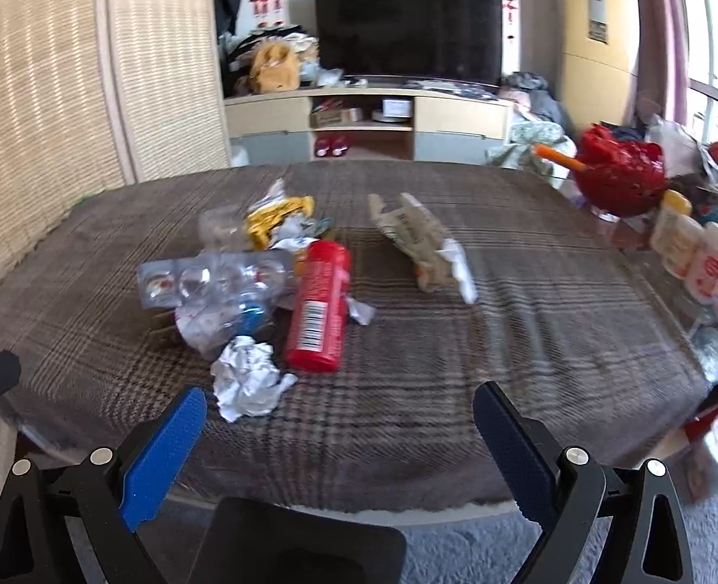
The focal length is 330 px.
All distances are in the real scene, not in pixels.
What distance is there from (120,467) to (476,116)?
66.33 inches

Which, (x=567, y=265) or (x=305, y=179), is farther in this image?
(x=305, y=179)

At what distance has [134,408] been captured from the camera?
7.17 inches

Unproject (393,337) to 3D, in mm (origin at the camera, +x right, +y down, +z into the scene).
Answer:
(25, 33, 241)

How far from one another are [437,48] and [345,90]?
67.5cm

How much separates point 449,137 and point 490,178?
1.078 meters

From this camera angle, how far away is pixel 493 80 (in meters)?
1.550

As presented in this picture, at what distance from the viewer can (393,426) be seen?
0.184 meters

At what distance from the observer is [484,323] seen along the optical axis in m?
0.249

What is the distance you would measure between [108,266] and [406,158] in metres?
1.524

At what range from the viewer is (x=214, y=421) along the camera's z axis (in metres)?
0.182

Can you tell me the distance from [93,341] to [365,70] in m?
1.864

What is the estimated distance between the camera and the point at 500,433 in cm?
8.9

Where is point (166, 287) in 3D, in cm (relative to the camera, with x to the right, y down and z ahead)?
(-12.7, -0.3, 19.4)

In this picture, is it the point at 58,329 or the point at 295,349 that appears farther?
the point at 58,329

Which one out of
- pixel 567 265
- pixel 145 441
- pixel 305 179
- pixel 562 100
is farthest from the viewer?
pixel 562 100

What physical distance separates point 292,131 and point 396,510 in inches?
62.19

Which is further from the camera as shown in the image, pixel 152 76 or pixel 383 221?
pixel 152 76

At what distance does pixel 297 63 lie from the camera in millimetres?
1352

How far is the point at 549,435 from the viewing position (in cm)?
7.5

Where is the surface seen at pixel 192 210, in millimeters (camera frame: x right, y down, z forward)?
(-244, -121, 433)

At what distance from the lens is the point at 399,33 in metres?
1.412

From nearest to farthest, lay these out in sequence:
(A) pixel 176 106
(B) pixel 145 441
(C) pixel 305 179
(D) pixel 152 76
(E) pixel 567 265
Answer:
(B) pixel 145 441 < (E) pixel 567 265 < (C) pixel 305 179 < (D) pixel 152 76 < (A) pixel 176 106
